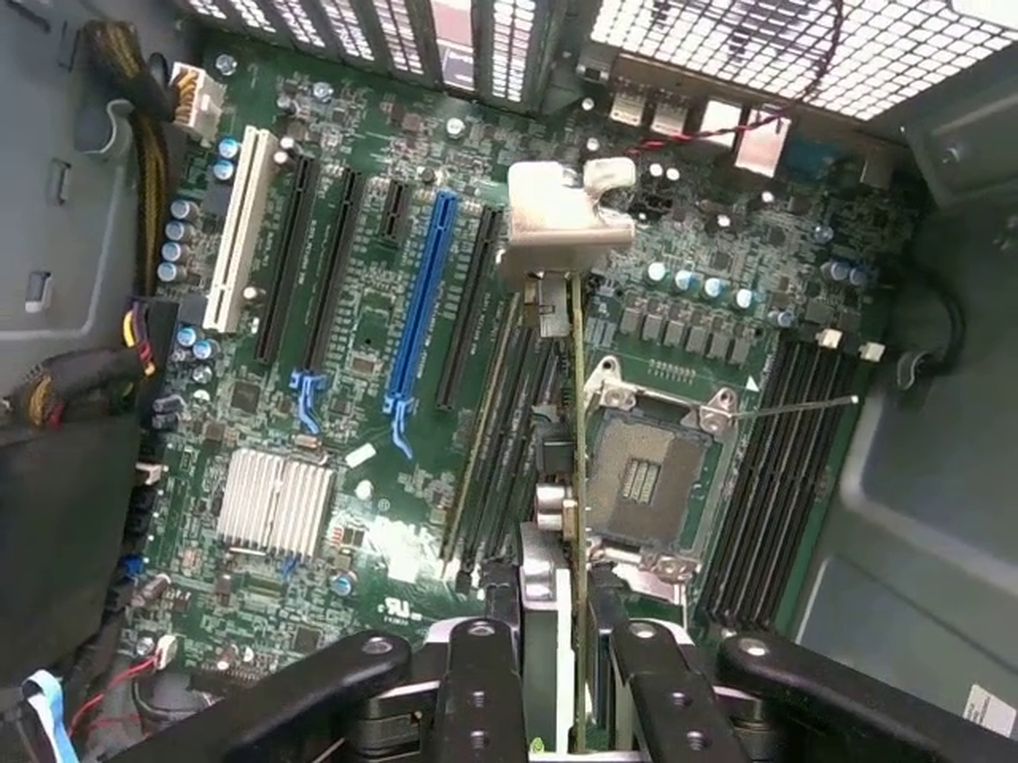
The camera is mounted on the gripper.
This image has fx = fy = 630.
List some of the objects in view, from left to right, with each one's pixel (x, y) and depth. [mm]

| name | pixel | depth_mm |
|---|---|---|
| black cable bundle | [113, 50] | 199 |
| black cable bundle | [163, 716] | 288 |
| white PCI slot | [255, 172] | 255 |
| silver heatsink | [272, 503] | 277 |
| black memory slot | [299, 204] | 263 |
| black memory slot | [328, 294] | 267 |
| black memory slot | [395, 218] | 264 |
| blue expansion slot | [398, 402] | 267 |
| black memory slot | [466, 317] | 269 |
| green computer motherboard | [691, 310] | 280 |
| black memory slot | [786, 458] | 288 |
| gray metal computer case | [912, 585] | 235 |
| black cable bundle | [947, 361] | 249 |

